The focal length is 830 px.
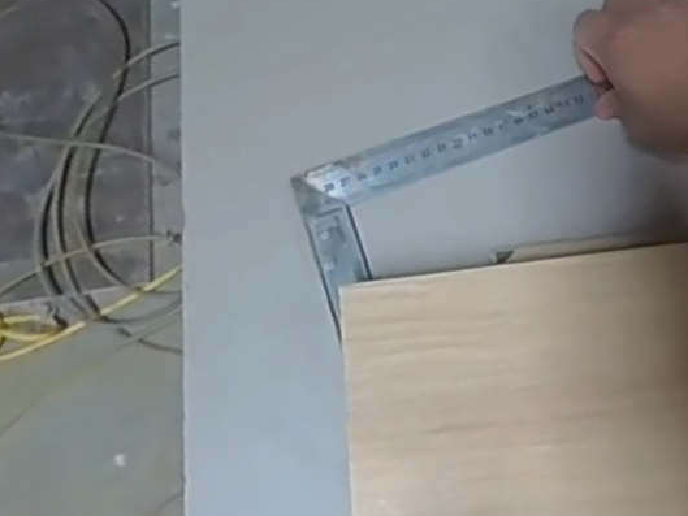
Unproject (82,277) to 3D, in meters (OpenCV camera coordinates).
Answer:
(-0.383, 0.018, 1.408)

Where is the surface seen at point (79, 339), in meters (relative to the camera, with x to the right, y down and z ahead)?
(-0.381, 0.111, 1.408)

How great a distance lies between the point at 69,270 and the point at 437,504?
1.095 m

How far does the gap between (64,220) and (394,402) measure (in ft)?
3.575

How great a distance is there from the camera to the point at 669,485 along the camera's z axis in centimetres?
40.9

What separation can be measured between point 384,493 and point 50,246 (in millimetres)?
1101

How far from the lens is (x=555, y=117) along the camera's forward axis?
48.4 cm

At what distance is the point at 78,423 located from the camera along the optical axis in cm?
141.2

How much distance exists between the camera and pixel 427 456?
42.4 cm

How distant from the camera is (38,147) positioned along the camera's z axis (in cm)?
144.7

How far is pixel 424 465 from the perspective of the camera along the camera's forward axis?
0.423 meters

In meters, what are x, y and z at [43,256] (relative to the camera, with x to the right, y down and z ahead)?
(-0.443, -0.015, 1.415)

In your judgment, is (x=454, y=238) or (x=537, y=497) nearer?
(x=537, y=497)

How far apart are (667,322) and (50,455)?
1.182m

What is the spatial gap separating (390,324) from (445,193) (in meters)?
0.094

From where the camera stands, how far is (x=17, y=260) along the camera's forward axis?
1.431m

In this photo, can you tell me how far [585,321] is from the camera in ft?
1.394

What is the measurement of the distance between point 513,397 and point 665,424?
7.7 cm

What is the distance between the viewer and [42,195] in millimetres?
1428
